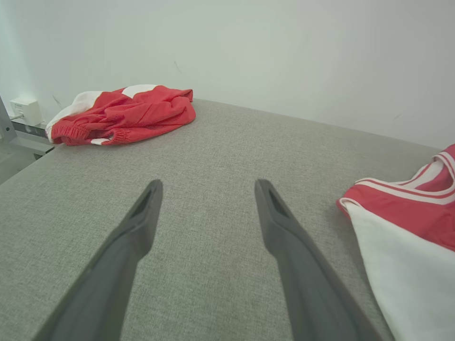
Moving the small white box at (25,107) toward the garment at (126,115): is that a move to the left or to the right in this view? Right
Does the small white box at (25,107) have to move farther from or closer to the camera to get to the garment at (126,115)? Closer
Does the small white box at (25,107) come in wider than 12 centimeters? No
